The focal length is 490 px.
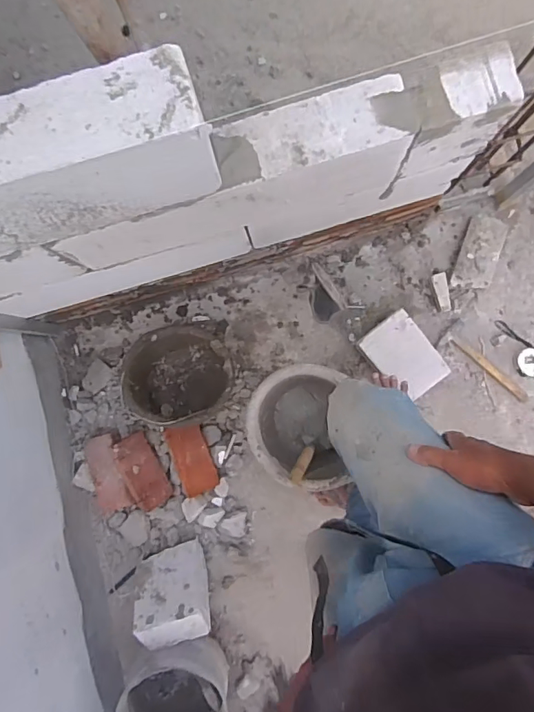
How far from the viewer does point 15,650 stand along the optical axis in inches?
36.34

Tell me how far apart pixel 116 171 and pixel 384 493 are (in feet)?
1.707

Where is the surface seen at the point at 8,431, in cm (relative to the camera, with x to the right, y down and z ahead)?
(-55.4, 16.3, 105.5)

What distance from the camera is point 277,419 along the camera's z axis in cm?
129.1

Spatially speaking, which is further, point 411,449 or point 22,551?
point 22,551

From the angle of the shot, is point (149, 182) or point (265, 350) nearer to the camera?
point (149, 182)

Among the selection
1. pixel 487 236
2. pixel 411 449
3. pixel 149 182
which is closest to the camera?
pixel 411 449

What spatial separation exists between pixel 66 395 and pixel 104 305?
0.876 ft

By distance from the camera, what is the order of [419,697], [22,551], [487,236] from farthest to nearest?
1. [487,236]
2. [22,551]
3. [419,697]

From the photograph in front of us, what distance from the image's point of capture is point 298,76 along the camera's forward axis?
4.360 feet

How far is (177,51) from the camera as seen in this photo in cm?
54.8

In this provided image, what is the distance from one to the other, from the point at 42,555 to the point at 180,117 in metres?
0.984

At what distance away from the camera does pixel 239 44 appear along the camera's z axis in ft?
4.420

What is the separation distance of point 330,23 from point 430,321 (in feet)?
2.780

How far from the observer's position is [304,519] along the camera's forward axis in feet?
4.440

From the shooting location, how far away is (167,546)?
4.300 feet

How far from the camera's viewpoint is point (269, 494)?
1.329 m

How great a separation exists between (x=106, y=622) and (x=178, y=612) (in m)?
0.293

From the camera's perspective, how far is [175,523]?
1323mm

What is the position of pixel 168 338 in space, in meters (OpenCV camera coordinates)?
(-0.238, -0.040, 1.189)

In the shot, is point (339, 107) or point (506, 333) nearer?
point (339, 107)

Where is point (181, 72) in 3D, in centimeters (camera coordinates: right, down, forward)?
(-9.4, -31.3, 54.8)

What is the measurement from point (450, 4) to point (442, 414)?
1100 mm
